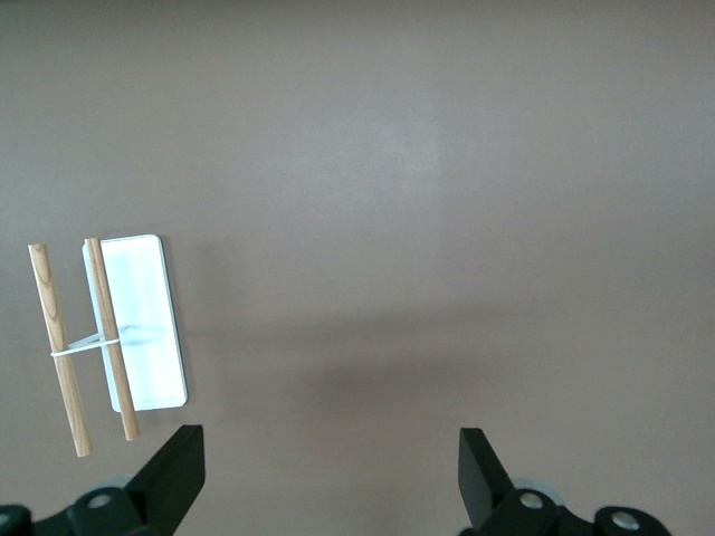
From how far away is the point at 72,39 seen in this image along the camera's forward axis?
55.4 centimetres

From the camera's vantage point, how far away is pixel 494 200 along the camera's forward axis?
556 millimetres

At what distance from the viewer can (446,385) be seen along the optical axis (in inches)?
23.12

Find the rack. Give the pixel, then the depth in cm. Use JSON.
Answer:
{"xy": [113, 335], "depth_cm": 49.8}

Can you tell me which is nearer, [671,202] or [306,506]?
[671,202]

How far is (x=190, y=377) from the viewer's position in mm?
601

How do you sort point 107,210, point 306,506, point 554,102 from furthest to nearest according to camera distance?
point 306,506 → point 107,210 → point 554,102

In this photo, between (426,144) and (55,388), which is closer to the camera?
(426,144)

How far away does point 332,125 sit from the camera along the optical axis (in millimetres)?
553

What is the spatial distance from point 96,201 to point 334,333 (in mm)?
366

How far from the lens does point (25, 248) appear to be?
589 millimetres

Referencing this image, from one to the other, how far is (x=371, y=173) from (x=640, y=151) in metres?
0.341

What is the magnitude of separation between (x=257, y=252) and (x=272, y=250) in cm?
2.0

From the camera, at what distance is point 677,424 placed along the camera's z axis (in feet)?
1.903

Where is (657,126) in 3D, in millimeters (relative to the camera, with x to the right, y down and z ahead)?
(371, -183, 537)

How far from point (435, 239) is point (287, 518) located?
450 mm

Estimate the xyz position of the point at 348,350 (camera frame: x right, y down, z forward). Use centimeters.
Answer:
(-1.8, 10.5, 58.7)

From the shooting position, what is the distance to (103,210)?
0.578m
